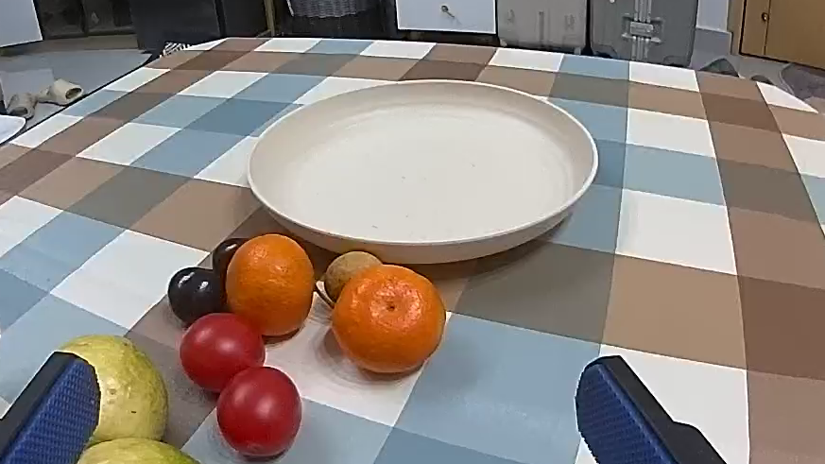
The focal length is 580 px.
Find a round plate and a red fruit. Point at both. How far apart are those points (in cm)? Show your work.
Round plate: at (418, 173), depth: about 34.1 cm
Red fruit: at (255, 407), depth: about 17.8 cm
Difference across the image: about 11.1 cm
Depth difference = 34.1 - 17.8 = 16.3 cm
Total distance = sqrt(difference across the image^2 + depth difference^2) = sqrt(11.1^2 + 16.3^2) = 19.7 cm
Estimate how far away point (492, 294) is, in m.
0.248
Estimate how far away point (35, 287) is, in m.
0.285
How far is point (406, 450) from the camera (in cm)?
18.5
